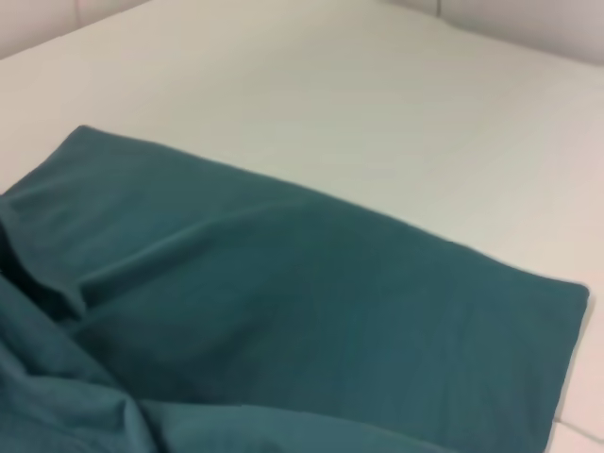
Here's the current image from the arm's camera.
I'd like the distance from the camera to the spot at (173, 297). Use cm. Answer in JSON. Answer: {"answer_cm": 45.5}
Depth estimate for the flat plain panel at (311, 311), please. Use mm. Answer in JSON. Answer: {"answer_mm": 447}
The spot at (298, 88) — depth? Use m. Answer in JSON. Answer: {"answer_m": 0.728}
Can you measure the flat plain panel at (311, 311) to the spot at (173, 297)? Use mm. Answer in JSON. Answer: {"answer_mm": 111}
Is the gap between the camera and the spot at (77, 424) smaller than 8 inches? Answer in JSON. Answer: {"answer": false}
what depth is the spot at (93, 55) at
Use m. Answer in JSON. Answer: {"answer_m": 0.800}
